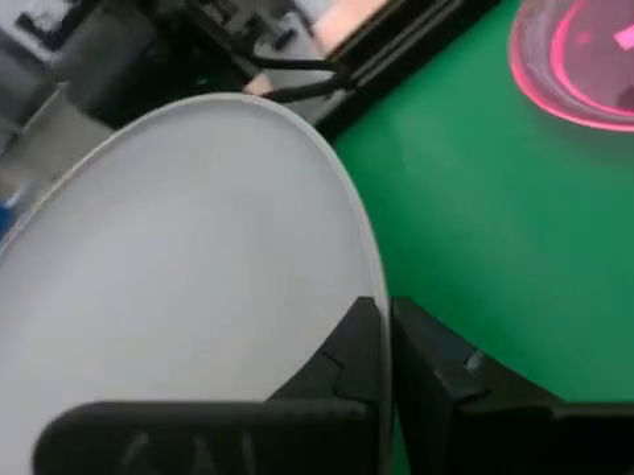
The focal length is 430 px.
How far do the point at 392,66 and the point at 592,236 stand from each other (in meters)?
0.155

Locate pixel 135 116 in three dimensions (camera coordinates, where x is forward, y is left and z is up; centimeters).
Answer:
(26.4, 10.9, 7.3)

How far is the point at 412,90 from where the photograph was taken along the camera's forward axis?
0.251 meters

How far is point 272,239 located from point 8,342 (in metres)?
0.145

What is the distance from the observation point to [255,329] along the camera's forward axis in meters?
0.140

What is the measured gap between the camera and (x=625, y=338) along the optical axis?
0.130m

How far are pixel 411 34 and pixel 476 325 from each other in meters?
0.178

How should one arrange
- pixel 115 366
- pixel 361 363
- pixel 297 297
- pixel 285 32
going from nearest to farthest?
pixel 361 363
pixel 297 297
pixel 115 366
pixel 285 32

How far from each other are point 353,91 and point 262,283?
16.0 cm

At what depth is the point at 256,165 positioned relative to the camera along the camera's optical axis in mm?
153

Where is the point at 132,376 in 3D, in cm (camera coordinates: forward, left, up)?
(16.3, 6.9, -5.2)

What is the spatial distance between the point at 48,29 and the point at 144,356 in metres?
0.188

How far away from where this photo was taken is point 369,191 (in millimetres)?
235

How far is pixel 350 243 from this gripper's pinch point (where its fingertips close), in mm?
23

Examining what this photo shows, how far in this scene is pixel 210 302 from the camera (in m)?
0.154

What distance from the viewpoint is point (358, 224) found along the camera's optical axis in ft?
0.375

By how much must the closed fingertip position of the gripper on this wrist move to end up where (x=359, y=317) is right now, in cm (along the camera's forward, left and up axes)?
(-1.7, 0.7, 0.2)

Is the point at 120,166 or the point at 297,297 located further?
the point at 120,166

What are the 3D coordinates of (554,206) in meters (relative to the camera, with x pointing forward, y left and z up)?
(0.165, -0.094, 0.012)

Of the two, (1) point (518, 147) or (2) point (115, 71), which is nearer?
(1) point (518, 147)

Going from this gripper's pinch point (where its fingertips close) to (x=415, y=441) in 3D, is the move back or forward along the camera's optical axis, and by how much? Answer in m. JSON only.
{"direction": "back", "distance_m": 0.031}

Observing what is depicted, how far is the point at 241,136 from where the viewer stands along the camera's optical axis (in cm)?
15.9

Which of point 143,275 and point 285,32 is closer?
point 143,275

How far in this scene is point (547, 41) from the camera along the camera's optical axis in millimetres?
194

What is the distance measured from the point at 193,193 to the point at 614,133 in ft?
0.551

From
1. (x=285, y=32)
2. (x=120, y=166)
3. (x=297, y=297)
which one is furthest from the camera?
(x=285, y=32)

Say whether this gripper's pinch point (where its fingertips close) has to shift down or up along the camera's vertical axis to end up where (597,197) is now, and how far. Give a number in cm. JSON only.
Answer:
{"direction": "up", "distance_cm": 3.5}
